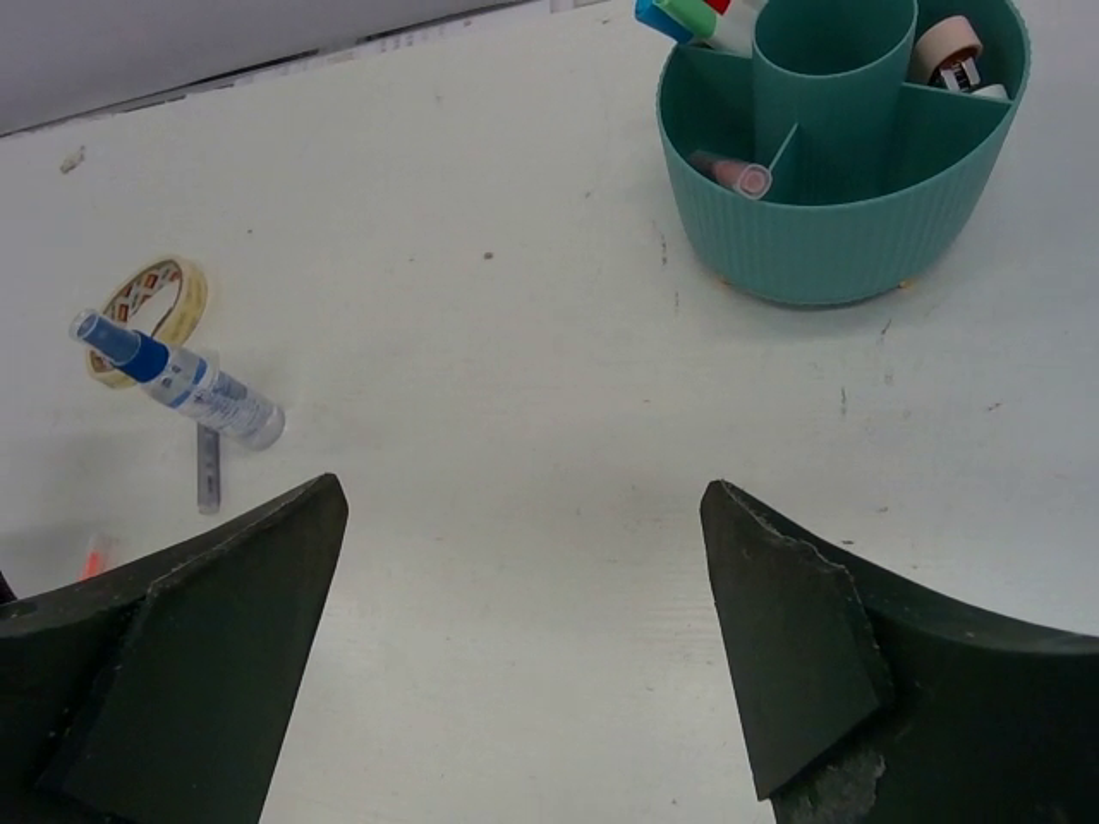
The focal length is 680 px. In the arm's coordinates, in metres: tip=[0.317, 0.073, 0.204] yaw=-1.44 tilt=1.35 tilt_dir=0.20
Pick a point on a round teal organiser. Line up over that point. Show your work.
Round teal organiser: at (880, 158)
Going straight down, the gripper lands at: (660, 629)
Gap right in the image ~ 0.123 m
Gap up in the image ~ 0.188 m
Image right, in the arm's axes = (cos(yaw), sin(yaw)) = (cos(-1.44), sin(-1.44)) = (0.130, -0.991)
Image up, in the arm's axes = (-sin(yaw), cos(yaw)) = (0.991, 0.130)
Move = gap right * image right + gap up * image up = 0.123 * (0.130, -0.991) + 0.188 * (0.991, 0.130) = (0.202, -0.097) m
New position = tip + move = (0.317, 0.073) + (0.202, -0.097) = (0.519, -0.024) m
Length of the move = sqrt(0.202**2 + (-0.097)**2) = 0.224 m
Lined up before moving (within 0.02 m)? 0.224 >= 0.02, so no
